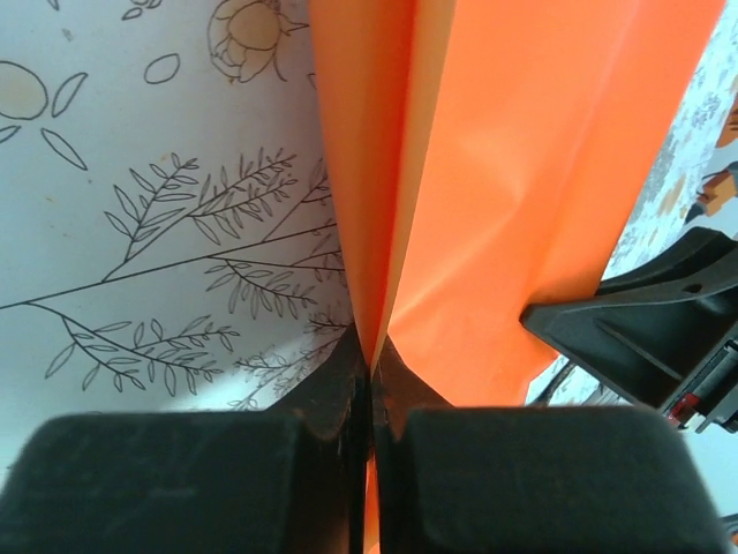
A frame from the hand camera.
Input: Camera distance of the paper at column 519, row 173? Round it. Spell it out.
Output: Nineteen centimetres
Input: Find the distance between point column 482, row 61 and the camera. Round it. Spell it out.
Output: Fifteen centimetres
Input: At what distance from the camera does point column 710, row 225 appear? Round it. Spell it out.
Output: Sixty-three centimetres
